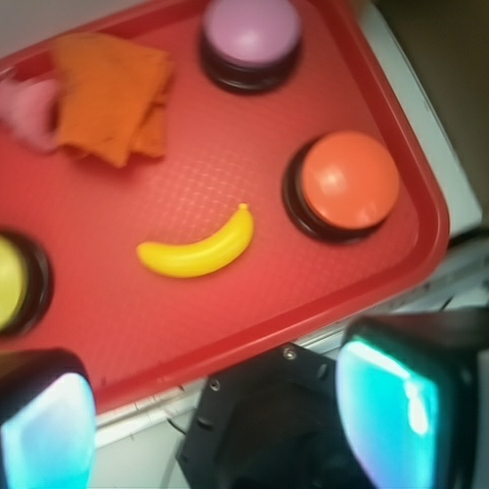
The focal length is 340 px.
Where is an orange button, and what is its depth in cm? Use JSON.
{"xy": [349, 175], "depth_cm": 23.1}
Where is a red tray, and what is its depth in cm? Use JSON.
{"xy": [148, 333], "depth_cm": 26.0}
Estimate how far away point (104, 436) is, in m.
0.258
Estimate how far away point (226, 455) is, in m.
0.215
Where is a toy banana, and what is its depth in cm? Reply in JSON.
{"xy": [200, 259], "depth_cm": 24.3}
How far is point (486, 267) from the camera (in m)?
0.261
